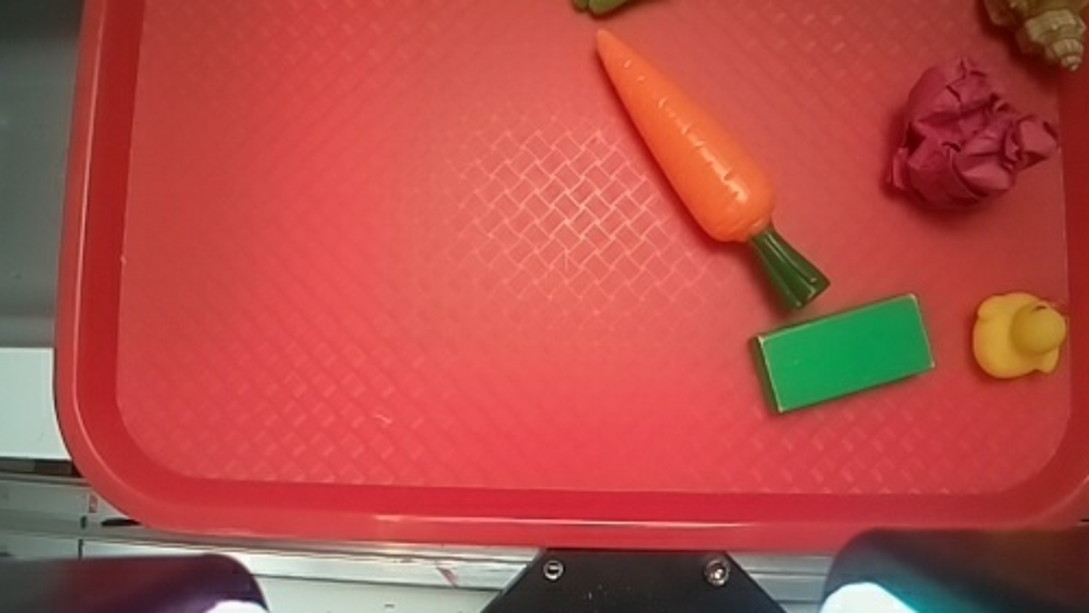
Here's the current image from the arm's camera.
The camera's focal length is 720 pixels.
Q: The red paper is how far from the camera (inches)?
A: 9.6
Q: How wide do my fingers need to spread to hold the red paper (inches)?
A: 1.8
Q: How distant is the yellow duck located at (1016, 335) from the orange-red tray located at (368, 246) (inches)?
A: 9.7
Q: Distance, the green cube located at (842, 353) to the carrot located at (705, 170) (inches)?
A: 3.3
